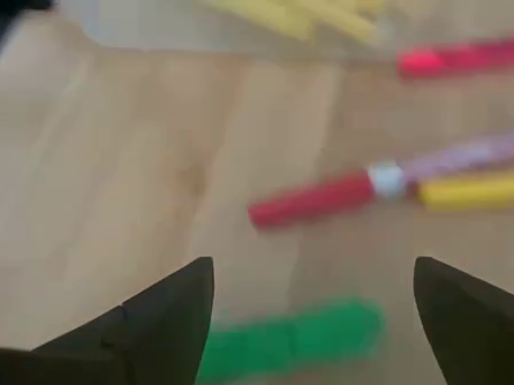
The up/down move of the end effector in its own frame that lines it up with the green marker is 19 mm down.
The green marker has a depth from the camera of 110 mm.
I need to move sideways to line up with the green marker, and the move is 8 mm to the left.
